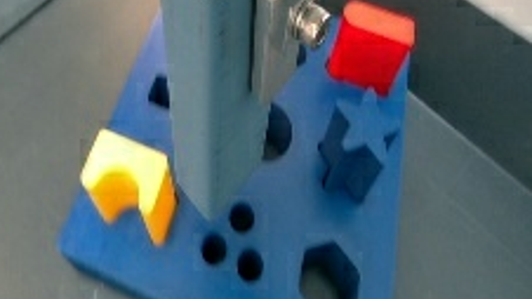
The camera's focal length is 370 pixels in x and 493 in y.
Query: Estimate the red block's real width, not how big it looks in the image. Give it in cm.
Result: 5.1 cm.
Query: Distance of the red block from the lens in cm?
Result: 28.0 cm.
